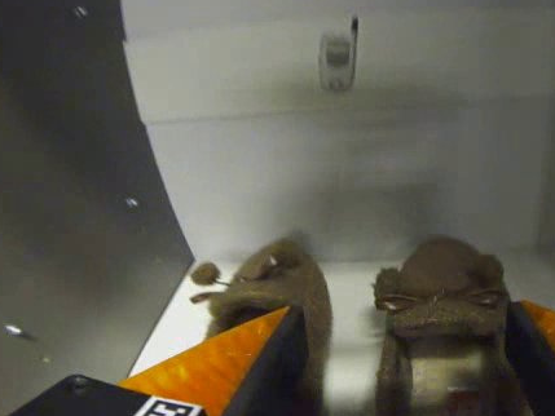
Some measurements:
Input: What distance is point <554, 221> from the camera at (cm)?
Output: Depth: 29.9 cm.
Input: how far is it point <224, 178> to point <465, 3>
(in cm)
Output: Approximately 23.9 cm.
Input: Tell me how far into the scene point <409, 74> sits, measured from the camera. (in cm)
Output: Depth: 25.6 cm.
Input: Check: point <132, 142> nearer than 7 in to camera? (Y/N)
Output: N.
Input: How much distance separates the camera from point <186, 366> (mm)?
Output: About 120 mm from the camera.
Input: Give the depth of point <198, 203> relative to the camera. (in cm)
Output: Maybe 37.5 cm.
